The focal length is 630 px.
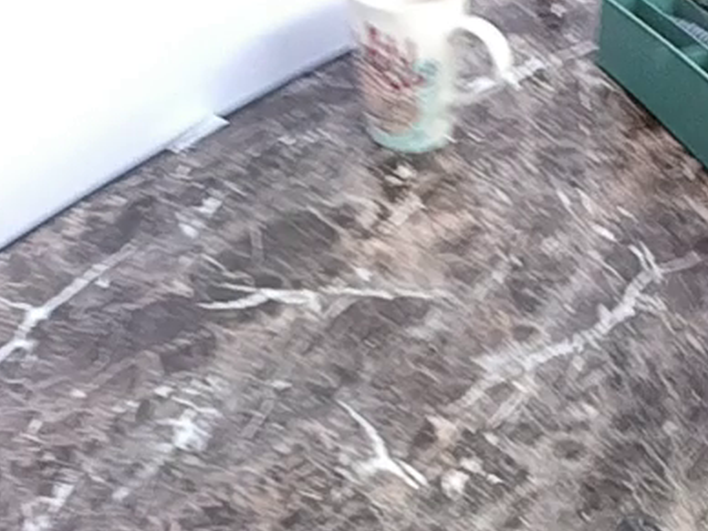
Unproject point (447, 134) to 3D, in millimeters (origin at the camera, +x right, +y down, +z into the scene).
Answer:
(79, -110, 516)

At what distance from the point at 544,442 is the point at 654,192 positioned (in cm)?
24.4

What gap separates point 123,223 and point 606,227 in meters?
0.379

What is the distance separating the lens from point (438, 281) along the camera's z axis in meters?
0.426

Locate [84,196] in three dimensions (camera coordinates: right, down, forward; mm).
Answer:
(-237, -60, 515)

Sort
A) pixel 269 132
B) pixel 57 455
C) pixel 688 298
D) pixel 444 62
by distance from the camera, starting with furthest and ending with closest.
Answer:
pixel 269 132
pixel 444 62
pixel 688 298
pixel 57 455

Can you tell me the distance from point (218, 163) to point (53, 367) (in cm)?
22.2

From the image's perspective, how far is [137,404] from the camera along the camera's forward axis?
0.376 metres

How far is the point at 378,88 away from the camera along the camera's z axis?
0.472 meters

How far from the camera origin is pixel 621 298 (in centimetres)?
40.4

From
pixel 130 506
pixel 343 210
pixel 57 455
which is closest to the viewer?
pixel 130 506

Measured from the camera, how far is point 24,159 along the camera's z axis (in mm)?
471

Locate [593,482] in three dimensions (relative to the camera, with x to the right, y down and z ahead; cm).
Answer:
(13.6, 12.4, 32.4)

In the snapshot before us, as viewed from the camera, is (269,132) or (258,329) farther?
(269,132)

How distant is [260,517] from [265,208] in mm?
242

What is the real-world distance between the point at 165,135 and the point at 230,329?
0.242 m

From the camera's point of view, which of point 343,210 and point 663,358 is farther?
point 343,210

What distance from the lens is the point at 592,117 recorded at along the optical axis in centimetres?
53.3

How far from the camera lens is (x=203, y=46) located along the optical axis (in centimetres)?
53.4

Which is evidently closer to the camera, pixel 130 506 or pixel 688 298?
pixel 130 506

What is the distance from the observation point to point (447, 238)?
1.481 feet

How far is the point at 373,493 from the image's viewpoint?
1.090ft

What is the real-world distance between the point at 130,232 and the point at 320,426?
22.9 cm
